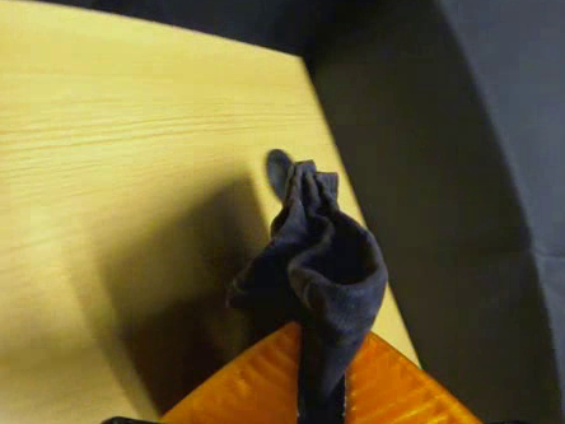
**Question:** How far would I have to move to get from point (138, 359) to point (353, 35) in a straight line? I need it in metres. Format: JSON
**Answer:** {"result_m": 0.403}

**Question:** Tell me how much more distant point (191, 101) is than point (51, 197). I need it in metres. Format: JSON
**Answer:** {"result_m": 0.116}

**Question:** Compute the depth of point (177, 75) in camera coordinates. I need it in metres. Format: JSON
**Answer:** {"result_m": 0.282}

